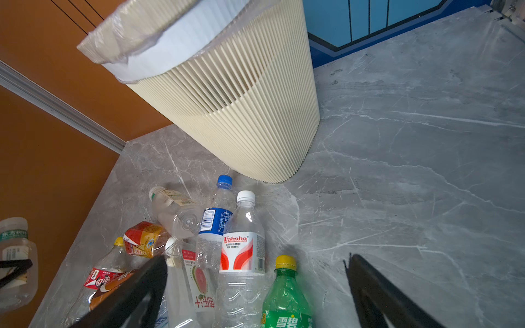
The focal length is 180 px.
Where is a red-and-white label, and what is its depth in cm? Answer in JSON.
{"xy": [243, 245], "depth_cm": 26.2}
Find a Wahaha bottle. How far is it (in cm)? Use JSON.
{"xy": [238, 312], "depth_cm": 27.8}
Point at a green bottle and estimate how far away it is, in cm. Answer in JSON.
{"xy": [287, 312], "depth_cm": 20.9}
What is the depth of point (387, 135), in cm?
30.7
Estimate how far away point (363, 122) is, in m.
0.34
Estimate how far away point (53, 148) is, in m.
0.63
